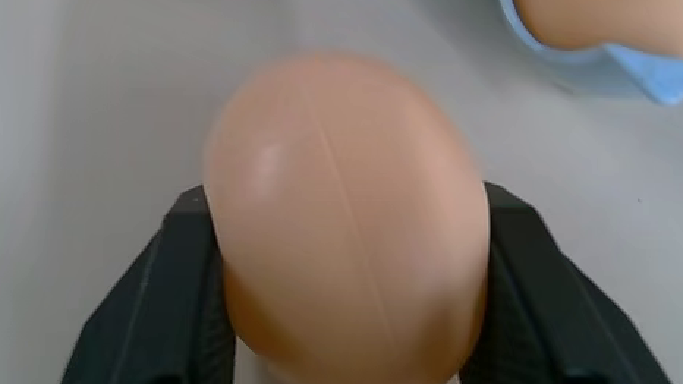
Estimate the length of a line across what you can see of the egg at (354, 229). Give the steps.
Physical size ≈ 3.3 cm
Edges: (223, 256), (486, 203)
Apparent size = √((486 − 223)² + (256 − 203)²) = 268 px
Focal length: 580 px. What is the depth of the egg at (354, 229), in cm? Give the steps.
Distance = focal length × physical size ÷ apparent size = 580 × 3.3 ÷ 268 = 7.1 cm
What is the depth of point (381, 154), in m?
0.069
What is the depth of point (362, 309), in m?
0.065
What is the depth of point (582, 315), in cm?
6.0
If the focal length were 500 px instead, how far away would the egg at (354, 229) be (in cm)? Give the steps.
Distance = focal length × physical size ÷ apparent size = 500 × 3.3 ÷ 268 = 6.2 cm
